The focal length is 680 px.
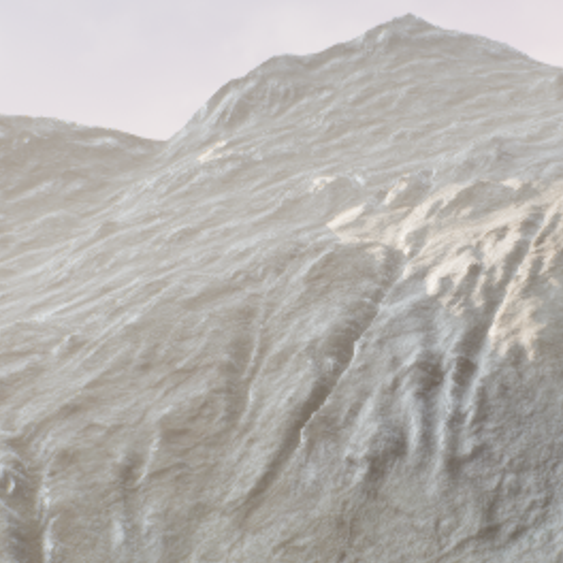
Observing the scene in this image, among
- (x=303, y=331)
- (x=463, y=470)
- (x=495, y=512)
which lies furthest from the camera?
(x=303, y=331)

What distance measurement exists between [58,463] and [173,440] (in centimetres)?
461

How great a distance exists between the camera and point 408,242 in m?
41.6

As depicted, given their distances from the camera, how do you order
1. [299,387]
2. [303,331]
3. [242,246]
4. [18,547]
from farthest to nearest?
[242,246] > [303,331] > [299,387] > [18,547]

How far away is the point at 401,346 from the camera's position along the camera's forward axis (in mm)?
28965

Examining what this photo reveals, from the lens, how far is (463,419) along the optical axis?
23411mm

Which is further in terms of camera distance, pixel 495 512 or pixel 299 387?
pixel 299 387

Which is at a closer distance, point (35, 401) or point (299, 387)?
point (299, 387)

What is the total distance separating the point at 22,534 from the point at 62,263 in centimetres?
4268

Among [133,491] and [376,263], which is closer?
[133,491]

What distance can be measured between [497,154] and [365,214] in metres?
11.3

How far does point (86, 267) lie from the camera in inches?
2401

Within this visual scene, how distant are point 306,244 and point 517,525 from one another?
31965 mm

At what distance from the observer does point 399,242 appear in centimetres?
4310

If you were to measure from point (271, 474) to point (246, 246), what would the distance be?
28.6 metres

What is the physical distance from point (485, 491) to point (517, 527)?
1.70 meters

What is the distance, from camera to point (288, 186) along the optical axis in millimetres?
67187

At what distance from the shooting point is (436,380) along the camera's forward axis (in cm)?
2597

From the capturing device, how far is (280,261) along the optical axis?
150 ft

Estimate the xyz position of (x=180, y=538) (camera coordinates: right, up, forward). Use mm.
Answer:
(-3286, -8761, 23624)

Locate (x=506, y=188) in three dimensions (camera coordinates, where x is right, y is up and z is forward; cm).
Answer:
(1521, 619, 4423)

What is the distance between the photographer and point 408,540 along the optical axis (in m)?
19.7

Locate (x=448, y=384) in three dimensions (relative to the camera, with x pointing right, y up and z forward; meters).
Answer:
(6.34, -3.89, 24.76)
